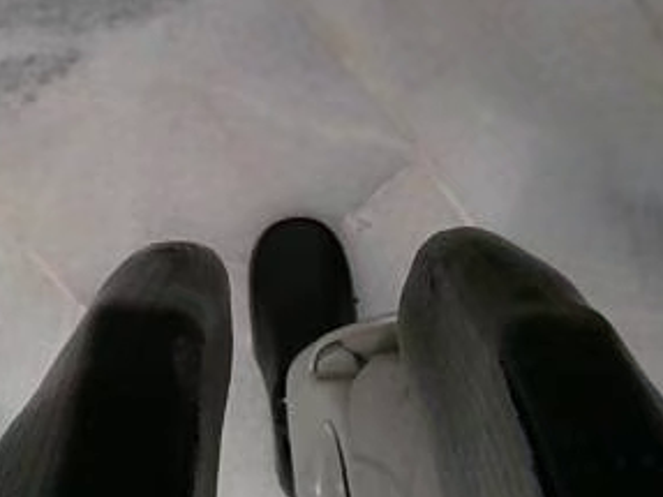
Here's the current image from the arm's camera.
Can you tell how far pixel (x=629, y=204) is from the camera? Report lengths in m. About 0.678 meters.
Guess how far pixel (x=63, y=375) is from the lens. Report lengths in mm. About 75 millimeters.
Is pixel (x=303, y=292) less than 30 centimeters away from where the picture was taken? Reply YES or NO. NO.
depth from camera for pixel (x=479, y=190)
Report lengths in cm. About 67.0 centimeters.
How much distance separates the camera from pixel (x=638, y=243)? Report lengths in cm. About 68.0 centimeters.
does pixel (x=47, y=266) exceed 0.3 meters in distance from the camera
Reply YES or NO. YES.
